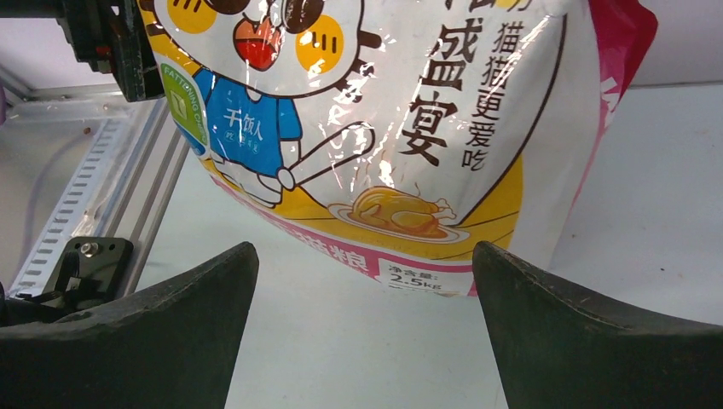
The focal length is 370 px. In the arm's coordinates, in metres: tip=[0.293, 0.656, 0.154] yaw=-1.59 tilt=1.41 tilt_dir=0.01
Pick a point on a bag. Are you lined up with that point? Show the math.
Bag: at (395, 121)
Going straight down, the gripper lands at: (397, 322)
Error right in the picture ≈ 0.018 m
Error up in the picture ≈ 0.036 m
Picture right, in the arm's axes = (cos(yaw), sin(yaw)) = (cos(-1.59), sin(-1.59)) = (-0.019, -1.000)
Picture up, in the arm's axes = (-sin(yaw), cos(yaw)) = (1.000, -0.019)
Move = error right × picture right + error up × picture up = 0.018 × (-0.019, -1.000) + 0.036 × (1.000, -0.019) = (0.036, -0.019) m
Goal = tip + move = (0.293, 0.656) + (0.036, -0.019) = (0.329, 0.637) m
Length of the move = √(0.036² + (-0.019)²) = 0.041 m
Lined up (within 0.02 m)? 0.041 ≥ 0.02, so no
